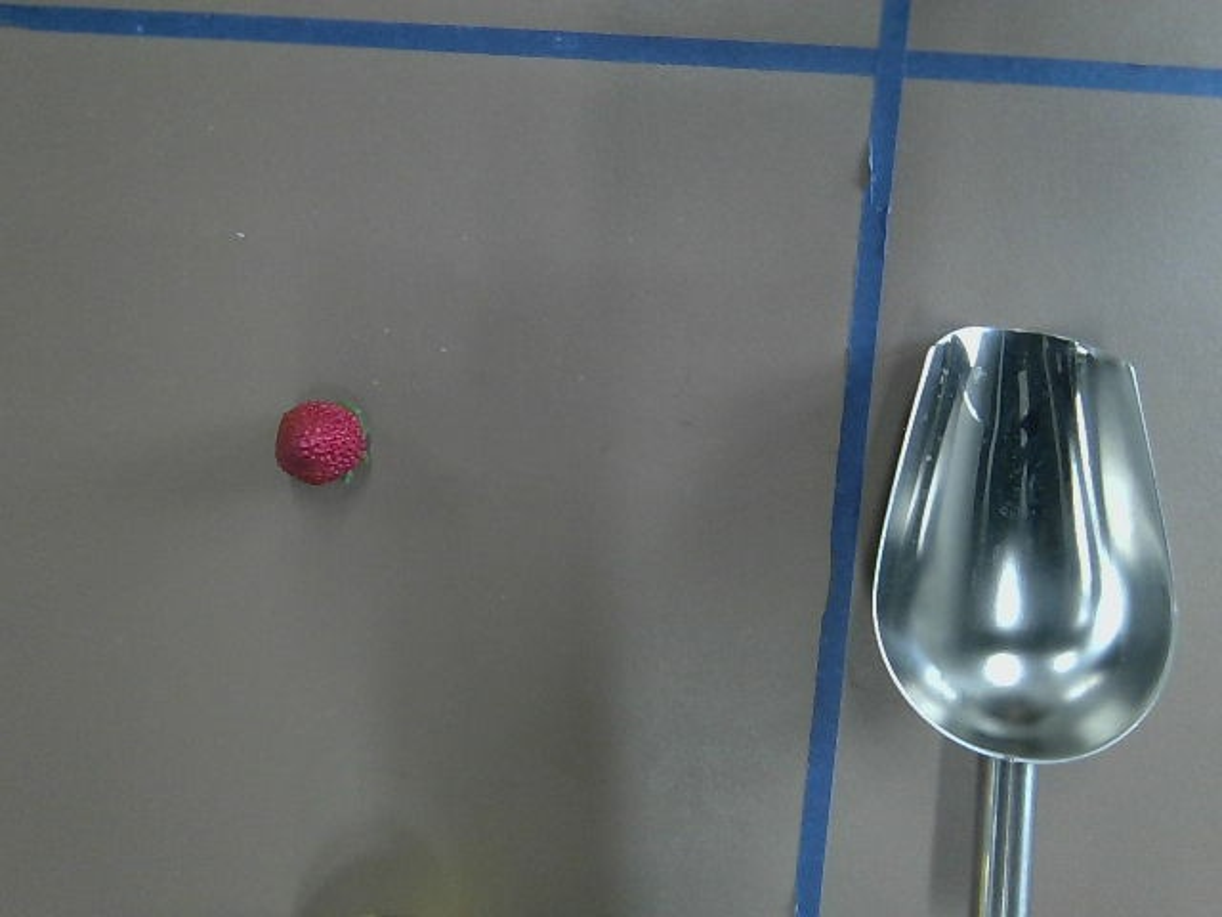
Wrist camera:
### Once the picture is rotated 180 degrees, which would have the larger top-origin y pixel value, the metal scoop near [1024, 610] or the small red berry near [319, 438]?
The small red berry.

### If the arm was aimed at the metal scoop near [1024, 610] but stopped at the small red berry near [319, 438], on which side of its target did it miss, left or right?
Left.

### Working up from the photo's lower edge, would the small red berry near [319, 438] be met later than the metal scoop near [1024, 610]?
Yes.

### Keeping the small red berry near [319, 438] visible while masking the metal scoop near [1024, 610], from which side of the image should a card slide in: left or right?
Right.

